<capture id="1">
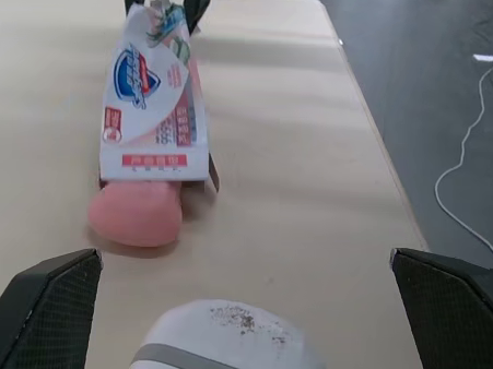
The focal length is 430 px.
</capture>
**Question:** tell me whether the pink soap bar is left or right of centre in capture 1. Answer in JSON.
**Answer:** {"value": "left"}

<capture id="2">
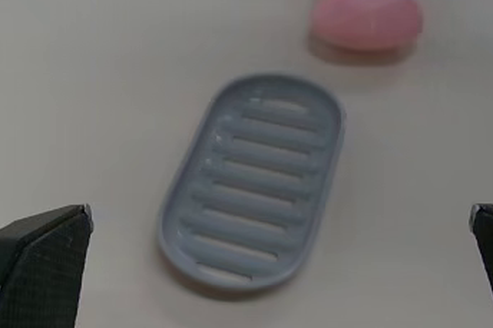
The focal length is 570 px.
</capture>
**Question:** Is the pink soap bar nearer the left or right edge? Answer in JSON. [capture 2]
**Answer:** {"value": "right"}

